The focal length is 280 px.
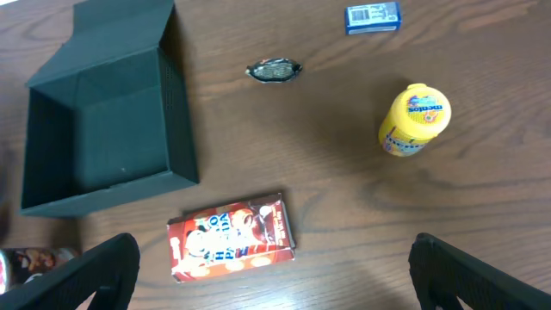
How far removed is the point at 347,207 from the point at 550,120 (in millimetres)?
277

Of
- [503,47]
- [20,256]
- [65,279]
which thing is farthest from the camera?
[503,47]

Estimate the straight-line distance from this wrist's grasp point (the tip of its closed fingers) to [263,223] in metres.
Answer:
0.229

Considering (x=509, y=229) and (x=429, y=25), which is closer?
(x=509, y=229)

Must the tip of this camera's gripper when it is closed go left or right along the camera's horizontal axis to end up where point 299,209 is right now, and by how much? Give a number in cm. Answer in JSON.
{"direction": "right", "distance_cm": 3.4}

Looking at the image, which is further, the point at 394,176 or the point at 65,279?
the point at 394,176

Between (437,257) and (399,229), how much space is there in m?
0.281

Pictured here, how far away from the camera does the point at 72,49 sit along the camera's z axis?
46.7 cm

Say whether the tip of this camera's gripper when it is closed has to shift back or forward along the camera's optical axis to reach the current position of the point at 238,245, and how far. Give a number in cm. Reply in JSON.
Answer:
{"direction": "forward", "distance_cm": 22.1}

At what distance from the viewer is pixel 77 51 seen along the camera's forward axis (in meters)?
0.453

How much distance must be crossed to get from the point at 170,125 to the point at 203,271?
180 millimetres

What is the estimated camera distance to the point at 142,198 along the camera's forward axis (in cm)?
39.0

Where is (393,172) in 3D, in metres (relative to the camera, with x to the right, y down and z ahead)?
(0.154, 0.024, 0.357)

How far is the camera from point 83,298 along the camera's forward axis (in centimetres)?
6.7

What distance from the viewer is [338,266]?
0.334m

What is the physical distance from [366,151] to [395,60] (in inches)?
5.81

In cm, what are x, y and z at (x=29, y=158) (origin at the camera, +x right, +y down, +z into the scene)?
(-31.0, 0.7, 35.2)

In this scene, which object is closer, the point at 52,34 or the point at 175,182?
the point at 175,182

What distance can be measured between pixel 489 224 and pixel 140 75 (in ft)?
1.641

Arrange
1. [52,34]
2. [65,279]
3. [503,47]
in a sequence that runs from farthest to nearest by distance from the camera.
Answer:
[52,34], [503,47], [65,279]

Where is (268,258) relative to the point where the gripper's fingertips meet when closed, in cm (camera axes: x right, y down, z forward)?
(-0.5, 8.4, 22.1)

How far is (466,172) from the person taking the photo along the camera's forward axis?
0.344 meters

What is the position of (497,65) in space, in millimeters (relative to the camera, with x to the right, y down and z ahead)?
(308, -122, 380)

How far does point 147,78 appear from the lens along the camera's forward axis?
0.422 m

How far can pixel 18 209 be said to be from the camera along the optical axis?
1.380 feet

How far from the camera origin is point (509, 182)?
0.334 metres

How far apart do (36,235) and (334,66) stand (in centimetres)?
50.2
